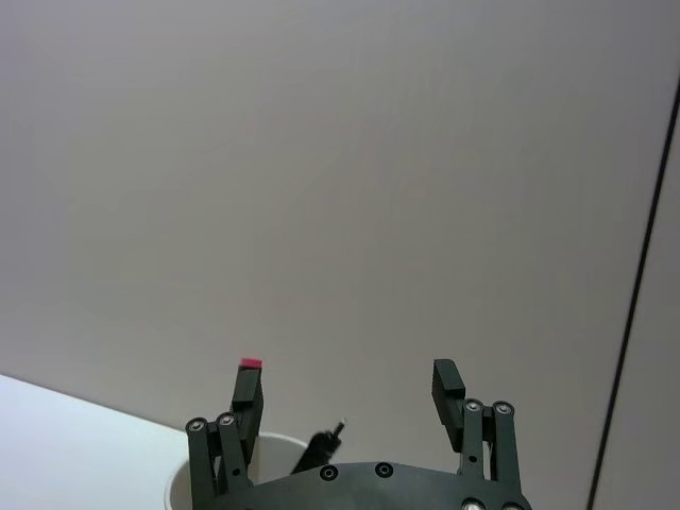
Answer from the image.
1. Depth to the spot at (384,185), please. (in centimeters)
Looks like 33.5 centimetres.
2. What distance separates the spot at (116,185) from the camera, in centimeters?
Roughly 42.4 centimetres from the viewpoint.
3. How far is the spot at (613,391) from where the picture was taken, in centimeters?
Approximately 29.8 centimetres.
4. Tell me how far into the scene the spot at (464,265) sits, measured from the camera. (in centimeters)
That's 32.2 centimetres.
5. If you stretched a string from the spot at (384,185) straight to the spot at (464,265), how long would it be, in centimeters?
That's roughly 8.9 centimetres.
